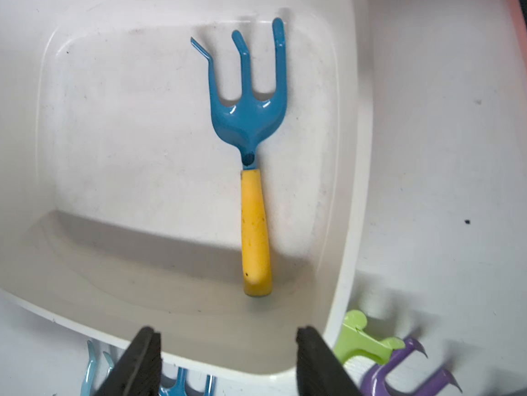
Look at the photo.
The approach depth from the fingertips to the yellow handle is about 5.9 inches.
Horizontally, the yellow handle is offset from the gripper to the right.
